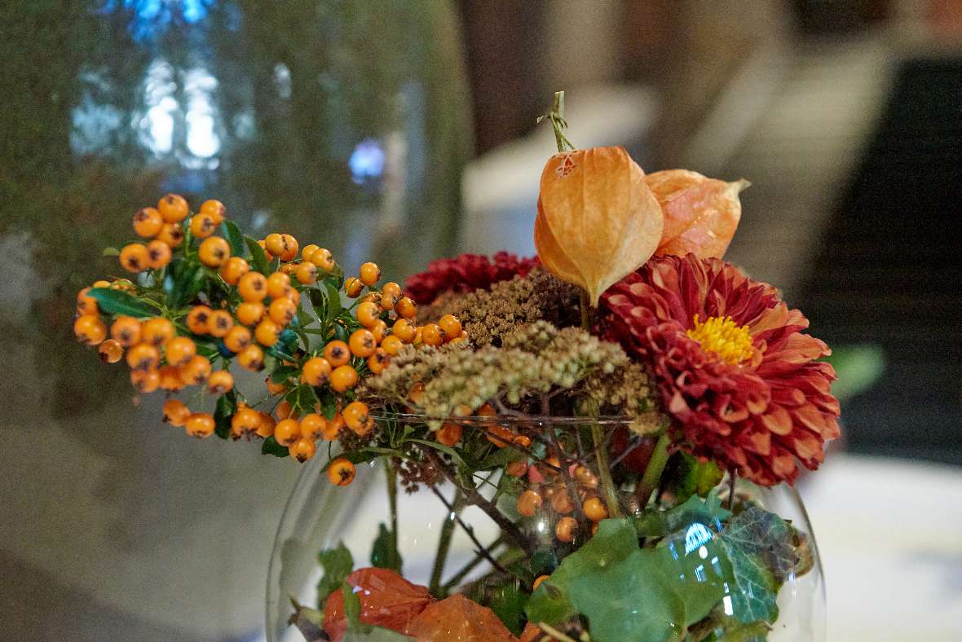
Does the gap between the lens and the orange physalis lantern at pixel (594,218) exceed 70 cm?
no
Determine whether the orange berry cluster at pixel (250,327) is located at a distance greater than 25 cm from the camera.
yes
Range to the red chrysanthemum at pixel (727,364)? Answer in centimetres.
around 40.4 cm
